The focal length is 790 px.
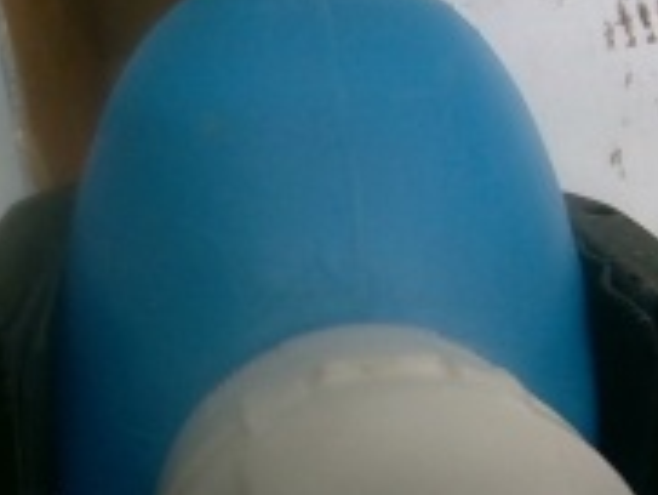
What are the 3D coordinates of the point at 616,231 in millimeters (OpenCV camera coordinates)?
(33, -2, 98)

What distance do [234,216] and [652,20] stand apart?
0.44m

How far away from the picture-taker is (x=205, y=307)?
0.07m

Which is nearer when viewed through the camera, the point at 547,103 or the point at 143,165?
the point at 143,165

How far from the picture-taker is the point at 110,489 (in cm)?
7.5

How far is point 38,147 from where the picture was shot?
269mm

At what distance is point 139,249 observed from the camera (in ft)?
0.25

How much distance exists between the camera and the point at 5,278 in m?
0.08

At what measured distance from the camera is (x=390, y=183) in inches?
3.11

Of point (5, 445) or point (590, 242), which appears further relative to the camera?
point (590, 242)

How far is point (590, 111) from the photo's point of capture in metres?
0.46

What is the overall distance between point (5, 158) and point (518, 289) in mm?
392

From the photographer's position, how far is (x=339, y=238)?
7.5cm

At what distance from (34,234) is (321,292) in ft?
0.12

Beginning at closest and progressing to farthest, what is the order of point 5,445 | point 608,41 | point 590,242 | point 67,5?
point 5,445 < point 590,242 < point 67,5 < point 608,41

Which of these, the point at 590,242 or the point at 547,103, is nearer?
the point at 590,242

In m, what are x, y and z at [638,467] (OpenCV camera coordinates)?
(0.030, 0.021, 0.084)

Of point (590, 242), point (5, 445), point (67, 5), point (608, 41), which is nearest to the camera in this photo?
point (5, 445)

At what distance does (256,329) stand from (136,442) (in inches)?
0.63

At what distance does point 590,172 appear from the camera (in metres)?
0.46

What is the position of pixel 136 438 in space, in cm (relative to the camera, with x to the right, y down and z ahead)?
(-1.8, 1.8, 7.4)
